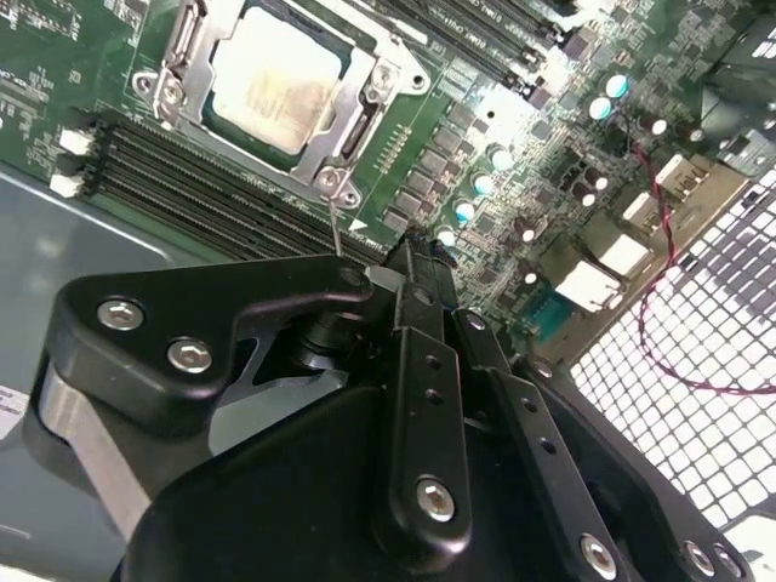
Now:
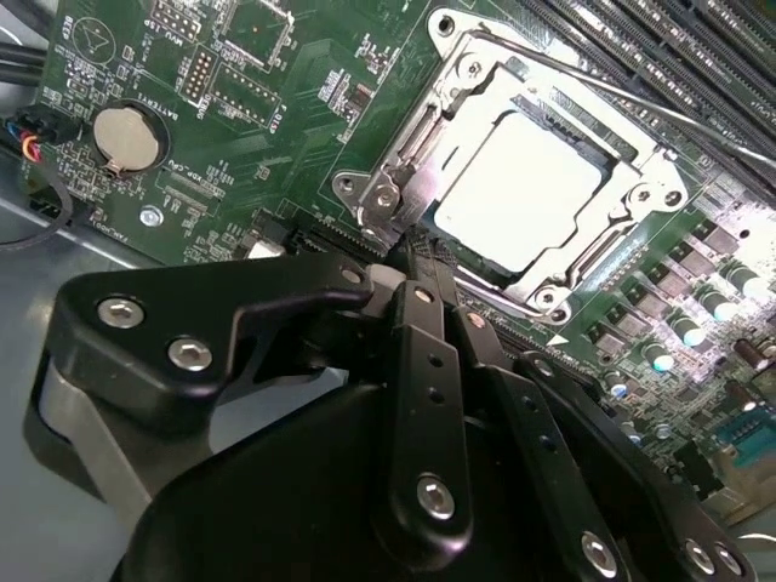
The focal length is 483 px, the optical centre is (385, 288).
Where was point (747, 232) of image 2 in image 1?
[492, 113]
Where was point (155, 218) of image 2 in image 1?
out of view
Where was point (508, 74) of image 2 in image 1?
out of view
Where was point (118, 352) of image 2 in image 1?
on the gripper
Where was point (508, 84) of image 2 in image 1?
out of view
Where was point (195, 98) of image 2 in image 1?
[6, 11]
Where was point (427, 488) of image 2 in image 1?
on the gripper
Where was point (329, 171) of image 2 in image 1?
[128, 73]
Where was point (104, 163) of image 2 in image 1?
out of view
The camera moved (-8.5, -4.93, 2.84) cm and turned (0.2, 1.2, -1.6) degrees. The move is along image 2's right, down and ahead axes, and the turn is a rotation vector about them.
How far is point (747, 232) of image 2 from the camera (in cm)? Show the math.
In image 1: (492, 113)
Lens distortion: small
With the camera's turn undone = (492, 113) rotated by (-0.2, -1.2, 1.6) degrees = (486, 119)
Disparity in x = 486 - 747 = -261 px
Pixels from centre = 486 - 385 = 101 px
Depth = (focal length × move right - pixels from centre × move ahead) / disparity = (483 × (-8.5) - 101 × 2.84) / (-261) = (-4105.5 - 286.84) / (-261) = -4392.34 / (-261) = 16.8 cm
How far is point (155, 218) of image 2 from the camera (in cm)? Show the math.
In image 1: out of view, so can't triangulate
Depth ≈ 16.6 cm
